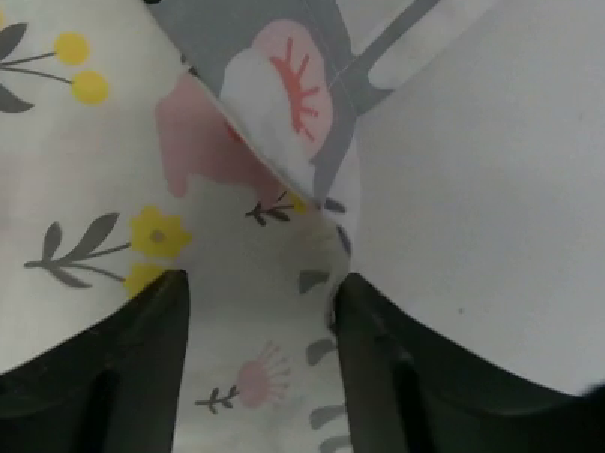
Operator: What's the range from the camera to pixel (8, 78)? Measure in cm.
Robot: 12.4 cm
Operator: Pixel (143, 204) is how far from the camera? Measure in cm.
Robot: 14.2 cm
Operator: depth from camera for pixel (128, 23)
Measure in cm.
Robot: 12.6 cm
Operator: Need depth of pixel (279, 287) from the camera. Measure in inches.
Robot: 6.4 in
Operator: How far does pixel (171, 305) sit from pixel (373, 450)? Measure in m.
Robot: 0.050 m
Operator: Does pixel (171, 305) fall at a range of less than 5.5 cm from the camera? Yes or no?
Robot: No
